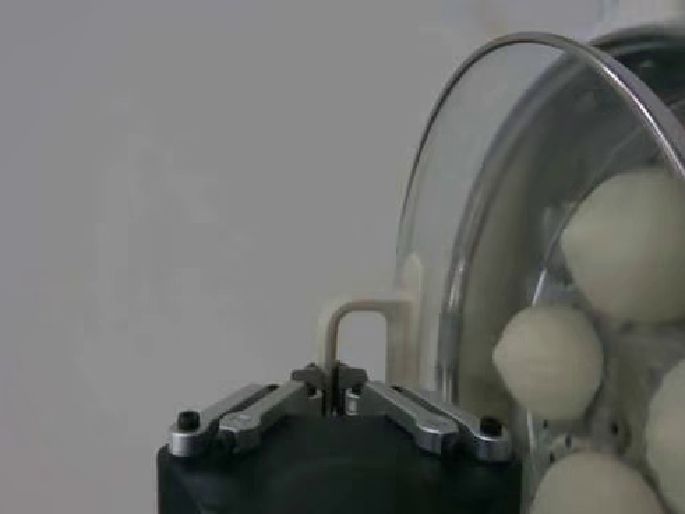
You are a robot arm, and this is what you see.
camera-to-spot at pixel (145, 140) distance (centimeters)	53
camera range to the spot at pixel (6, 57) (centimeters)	51
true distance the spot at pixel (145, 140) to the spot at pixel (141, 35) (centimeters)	13
